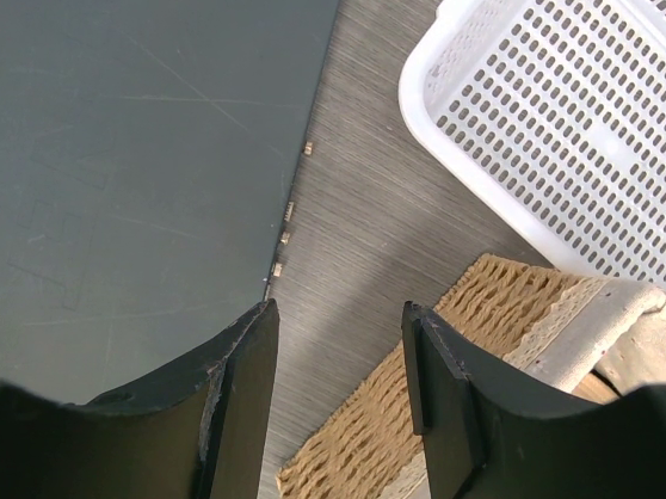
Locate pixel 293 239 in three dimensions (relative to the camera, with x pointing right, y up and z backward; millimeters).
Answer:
(-31, 8, -366)

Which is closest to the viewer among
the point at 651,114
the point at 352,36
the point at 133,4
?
the point at 133,4

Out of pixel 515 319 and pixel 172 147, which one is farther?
pixel 172 147

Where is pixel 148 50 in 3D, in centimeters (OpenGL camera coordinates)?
(-11.9, 12.8, -30.7)

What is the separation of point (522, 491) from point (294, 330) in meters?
0.32

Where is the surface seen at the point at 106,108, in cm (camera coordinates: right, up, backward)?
(-14.6, 9.1, -30.7)

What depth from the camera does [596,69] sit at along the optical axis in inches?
14.75

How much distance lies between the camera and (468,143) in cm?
37.5

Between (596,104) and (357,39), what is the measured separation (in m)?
0.20

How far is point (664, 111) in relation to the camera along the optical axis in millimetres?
382

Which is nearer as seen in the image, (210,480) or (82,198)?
(210,480)

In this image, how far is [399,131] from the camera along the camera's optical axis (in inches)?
14.48

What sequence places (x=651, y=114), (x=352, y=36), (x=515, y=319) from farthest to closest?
1. (x=651, y=114)
2. (x=352, y=36)
3. (x=515, y=319)

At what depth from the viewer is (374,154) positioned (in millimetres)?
367

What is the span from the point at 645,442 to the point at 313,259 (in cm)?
33.5

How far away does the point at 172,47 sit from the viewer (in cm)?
30.8

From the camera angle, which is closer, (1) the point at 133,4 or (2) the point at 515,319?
(2) the point at 515,319

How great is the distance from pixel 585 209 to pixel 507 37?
0.15 meters

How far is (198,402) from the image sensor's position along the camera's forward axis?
0.07 m

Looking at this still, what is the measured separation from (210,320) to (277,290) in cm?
6.3

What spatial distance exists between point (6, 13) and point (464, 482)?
0.37 m

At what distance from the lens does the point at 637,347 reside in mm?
233

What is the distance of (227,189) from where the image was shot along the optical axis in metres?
0.32
